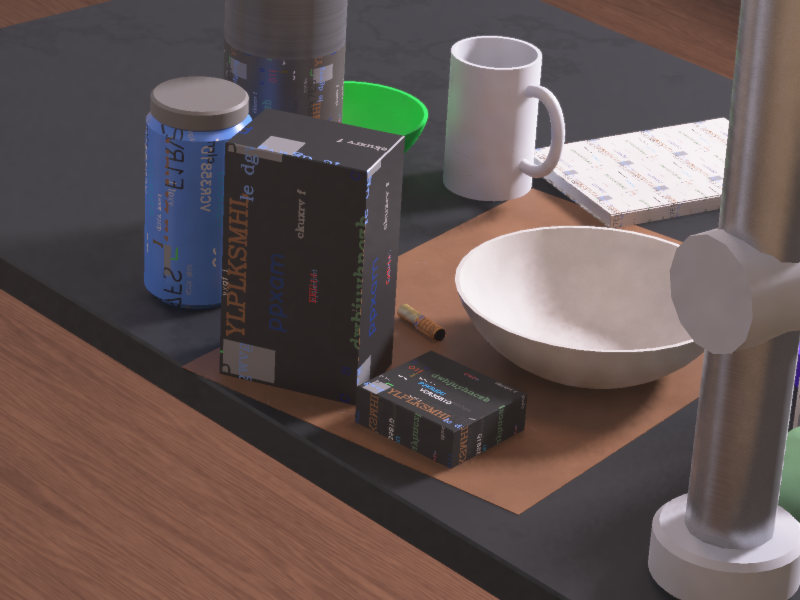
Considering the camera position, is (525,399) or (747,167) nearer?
(747,167)

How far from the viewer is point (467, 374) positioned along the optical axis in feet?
5.846

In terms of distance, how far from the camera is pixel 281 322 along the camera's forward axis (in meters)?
1.787

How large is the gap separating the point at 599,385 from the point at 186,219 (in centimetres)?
31.0

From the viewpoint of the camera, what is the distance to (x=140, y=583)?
3191 mm

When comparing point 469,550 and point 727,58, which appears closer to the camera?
point 469,550

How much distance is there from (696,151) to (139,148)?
0.446 meters

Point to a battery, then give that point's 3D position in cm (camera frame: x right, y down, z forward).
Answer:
(421,322), at (1.5, 1.6, 188.7)

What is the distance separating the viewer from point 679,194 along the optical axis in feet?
6.881

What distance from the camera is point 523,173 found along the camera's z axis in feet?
6.888

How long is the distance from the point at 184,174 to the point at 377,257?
0.169 m

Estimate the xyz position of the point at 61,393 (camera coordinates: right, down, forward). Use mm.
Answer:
(-450, 124, 3593)

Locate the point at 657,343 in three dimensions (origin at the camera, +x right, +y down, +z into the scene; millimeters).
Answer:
(179, 30, 1884)

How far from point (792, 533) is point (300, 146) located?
0.405 m

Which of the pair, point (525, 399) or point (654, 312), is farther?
point (654, 312)

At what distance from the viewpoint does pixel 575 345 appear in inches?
73.97

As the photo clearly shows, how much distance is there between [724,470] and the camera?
157.0 cm

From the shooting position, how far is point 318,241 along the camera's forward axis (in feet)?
5.745

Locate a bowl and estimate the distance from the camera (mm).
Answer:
[578, 304], 1920 mm
